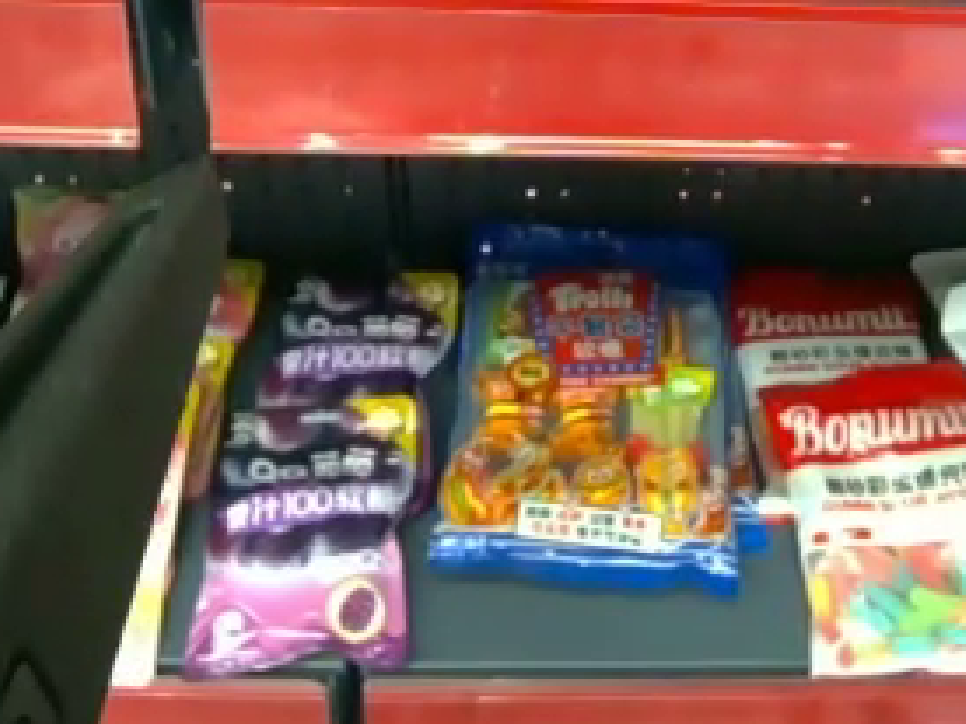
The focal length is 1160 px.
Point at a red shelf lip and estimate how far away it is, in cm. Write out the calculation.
Pixel: (355, 68)
Edges: (955, 162), (959, 8)
Size in pixels = √((959 - 955)² + (162 - 8)²) = 154 px
Real size ≈ 3.7 cm
Depth = focal length × real size / size in pixels = 1160 × 3.7 / 154 = 27.9 cm
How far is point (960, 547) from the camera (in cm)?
60.1
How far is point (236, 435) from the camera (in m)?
0.64
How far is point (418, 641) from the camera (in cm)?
57.4
